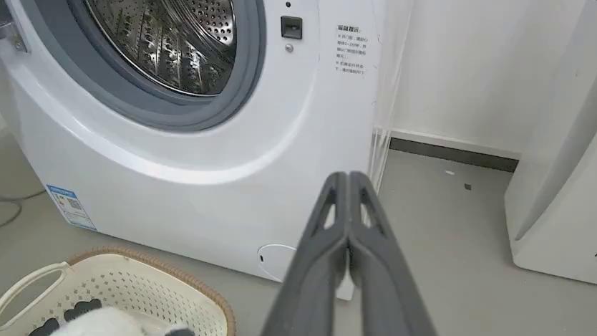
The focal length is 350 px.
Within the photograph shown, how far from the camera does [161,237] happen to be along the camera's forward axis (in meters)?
0.692

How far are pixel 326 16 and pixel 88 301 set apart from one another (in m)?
0.568

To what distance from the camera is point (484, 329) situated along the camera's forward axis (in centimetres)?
59.1

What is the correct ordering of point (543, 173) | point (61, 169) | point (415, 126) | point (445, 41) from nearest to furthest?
1. point (543, 173)
2. point (61, 169)
3. point (445, 41)
4. point (415, 126)

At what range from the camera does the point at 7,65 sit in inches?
21.32

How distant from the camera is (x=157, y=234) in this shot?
0.688 meters

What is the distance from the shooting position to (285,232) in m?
0.551

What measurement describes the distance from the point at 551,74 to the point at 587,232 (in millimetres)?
375

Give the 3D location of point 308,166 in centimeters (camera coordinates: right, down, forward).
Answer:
(1.3, -0.2, 45.1)

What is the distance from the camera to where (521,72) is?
29.42 inches

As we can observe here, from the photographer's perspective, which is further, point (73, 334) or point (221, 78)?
point (221, 78)

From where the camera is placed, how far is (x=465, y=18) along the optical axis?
0.730 meters

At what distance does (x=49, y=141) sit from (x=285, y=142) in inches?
16.64

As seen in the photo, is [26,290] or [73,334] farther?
[26,290]

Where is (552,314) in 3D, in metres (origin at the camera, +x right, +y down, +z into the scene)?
(0.473, 0.274, 0.601)

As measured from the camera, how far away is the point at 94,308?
0.541 meters

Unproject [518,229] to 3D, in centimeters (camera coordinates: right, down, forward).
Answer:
(44.4, 12.5, 66.4)

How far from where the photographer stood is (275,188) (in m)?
0.495

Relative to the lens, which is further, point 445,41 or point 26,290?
point 445,41

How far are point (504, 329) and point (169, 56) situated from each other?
0.756 metres

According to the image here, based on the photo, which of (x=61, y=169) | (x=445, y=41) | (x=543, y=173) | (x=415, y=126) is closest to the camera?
(x=543, y=173)

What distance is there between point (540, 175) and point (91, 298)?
79.1cm

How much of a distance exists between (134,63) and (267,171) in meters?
0.309
